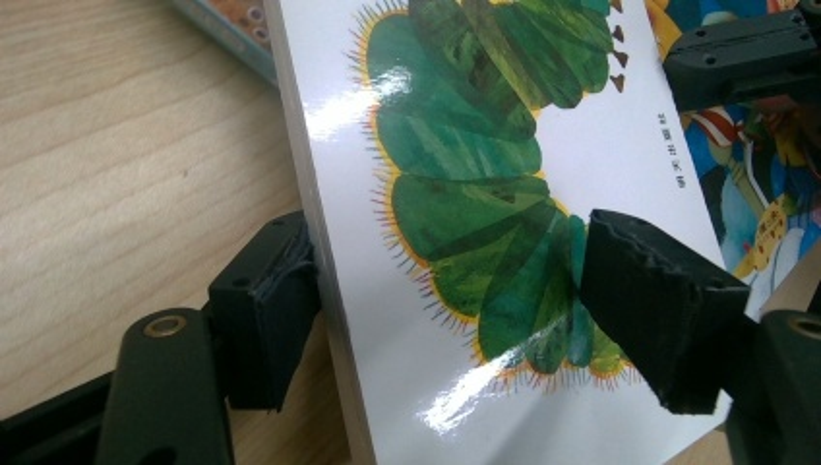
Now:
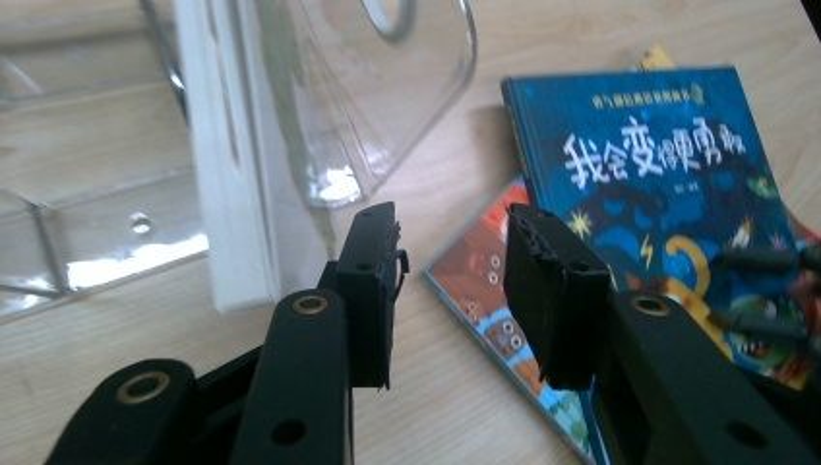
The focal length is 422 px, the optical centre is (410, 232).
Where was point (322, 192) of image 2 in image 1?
out of view
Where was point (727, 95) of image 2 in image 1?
out of view
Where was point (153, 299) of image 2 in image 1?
out of view
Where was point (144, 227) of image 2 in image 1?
out of view
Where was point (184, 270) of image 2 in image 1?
out of view
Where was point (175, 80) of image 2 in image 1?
out of view
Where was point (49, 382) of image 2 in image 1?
out of view
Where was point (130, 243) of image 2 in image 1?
out of view
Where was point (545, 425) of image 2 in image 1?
hidden
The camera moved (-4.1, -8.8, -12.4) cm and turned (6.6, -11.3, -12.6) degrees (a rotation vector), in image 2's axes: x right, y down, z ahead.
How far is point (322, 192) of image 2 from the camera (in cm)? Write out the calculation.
In image 1: out of view, so can't triangulate
Depth by eye ≈ 24.4 cm
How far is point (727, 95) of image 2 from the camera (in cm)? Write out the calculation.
In image 1: out of view, so can't triangulate
Depth by eye ≈ 32.6 cm
